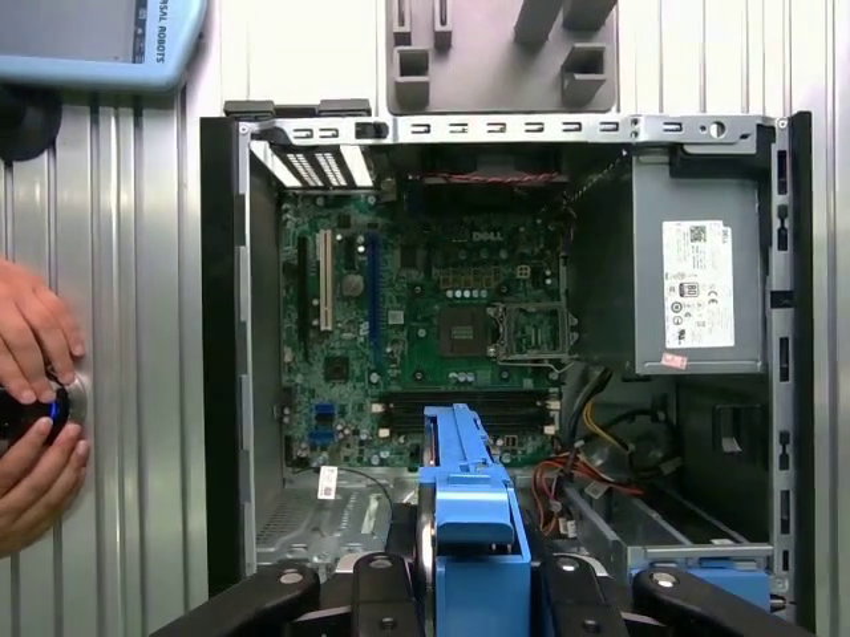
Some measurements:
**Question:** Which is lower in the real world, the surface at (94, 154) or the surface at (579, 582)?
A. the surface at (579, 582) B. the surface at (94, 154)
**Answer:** B. the surface at (94, 154)

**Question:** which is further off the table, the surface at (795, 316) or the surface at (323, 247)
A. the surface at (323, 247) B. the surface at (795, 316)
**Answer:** B. the surface at (795, 316)

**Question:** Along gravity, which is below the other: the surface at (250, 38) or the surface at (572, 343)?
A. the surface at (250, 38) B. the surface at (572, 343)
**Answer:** A. the surface at (250, 38)

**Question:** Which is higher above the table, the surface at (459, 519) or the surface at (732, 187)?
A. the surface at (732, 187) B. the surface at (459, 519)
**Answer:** B. the surface at (459, 519)

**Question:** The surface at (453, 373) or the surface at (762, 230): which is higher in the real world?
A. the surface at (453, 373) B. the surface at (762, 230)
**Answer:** B. the surface at (762, 230)

